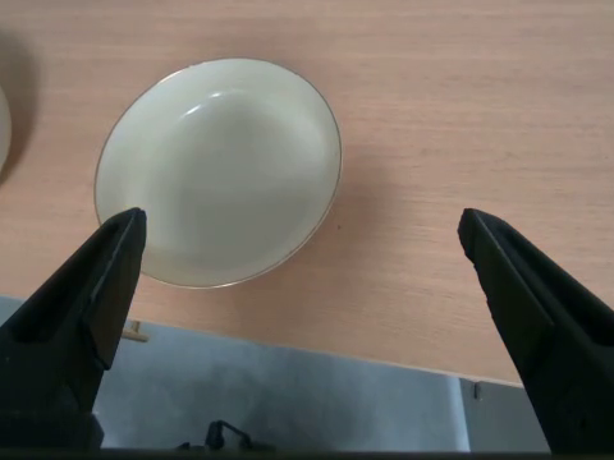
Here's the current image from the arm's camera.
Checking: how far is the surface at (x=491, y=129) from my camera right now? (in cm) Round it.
24
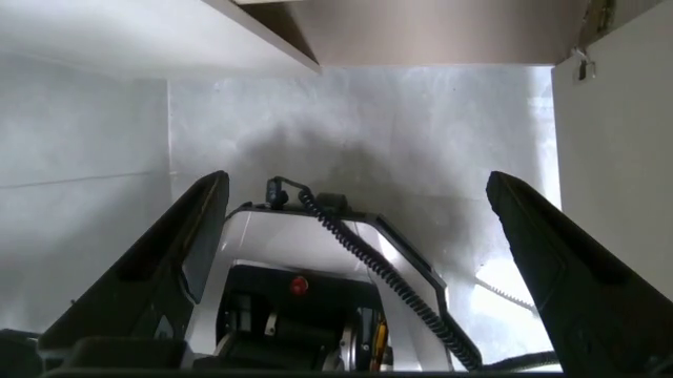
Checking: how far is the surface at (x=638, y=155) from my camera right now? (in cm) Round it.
35
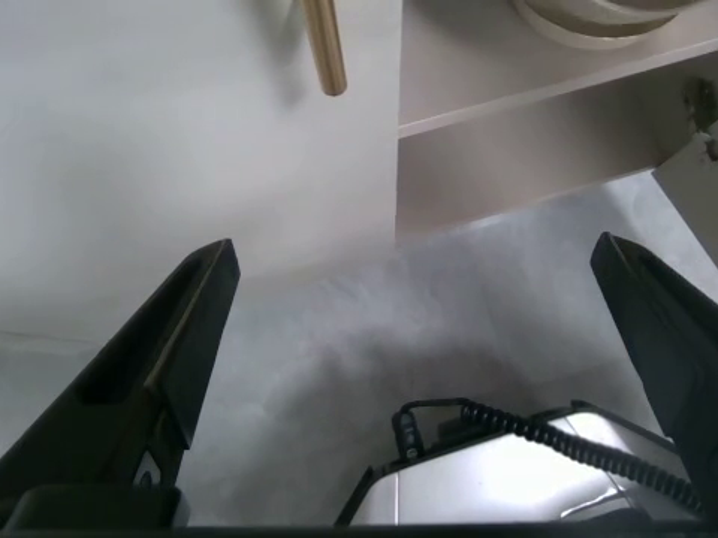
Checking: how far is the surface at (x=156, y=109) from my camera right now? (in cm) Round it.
24
